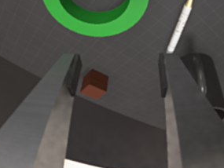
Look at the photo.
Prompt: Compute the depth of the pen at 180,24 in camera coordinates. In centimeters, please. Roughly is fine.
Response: Roughly 22 cm.

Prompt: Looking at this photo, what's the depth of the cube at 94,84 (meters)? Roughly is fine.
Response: Roughly 0.31 m.

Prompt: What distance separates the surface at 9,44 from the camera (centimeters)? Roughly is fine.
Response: Roughly 29 cm.

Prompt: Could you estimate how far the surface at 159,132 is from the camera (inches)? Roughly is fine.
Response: Roughly 100 in.

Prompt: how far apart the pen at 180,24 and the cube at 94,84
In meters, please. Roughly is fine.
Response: Roughly 0.16 m.

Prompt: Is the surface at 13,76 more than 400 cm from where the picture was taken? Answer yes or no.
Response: No.

